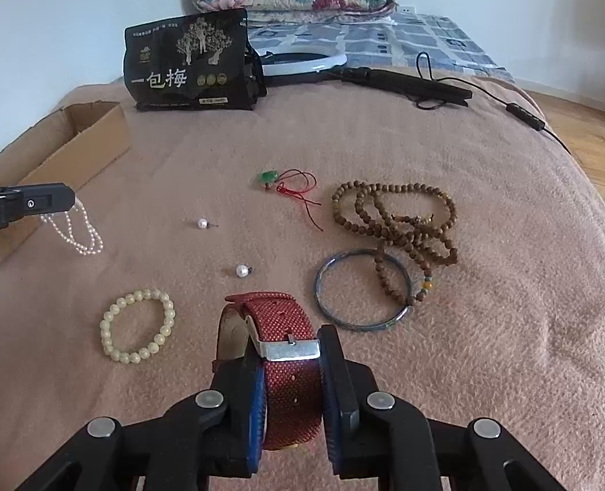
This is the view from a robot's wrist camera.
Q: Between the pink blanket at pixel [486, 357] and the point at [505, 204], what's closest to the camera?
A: Out of the pink blanket at pixel [486, 357] and the point at [505, 204], closest to the camera is the pink blanket at pixel [486, 357].
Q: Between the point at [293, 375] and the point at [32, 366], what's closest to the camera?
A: Out of the point at [293, 375] and the point at [32, 366], closest to the camera is the point at [293, 375].
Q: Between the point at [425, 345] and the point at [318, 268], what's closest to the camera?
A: Out of the point at [425, 345] and the point at [318, 268], closest to the camera is the point at [425, 345].
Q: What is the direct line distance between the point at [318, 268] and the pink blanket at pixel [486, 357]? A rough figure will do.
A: Between the point at [318, 268] and the pink blanket at pixel [486, 357], the distance is 136 mm.
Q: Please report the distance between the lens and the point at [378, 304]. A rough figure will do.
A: By my estimate, the point at [378, 304] is 236 mm from the camera.
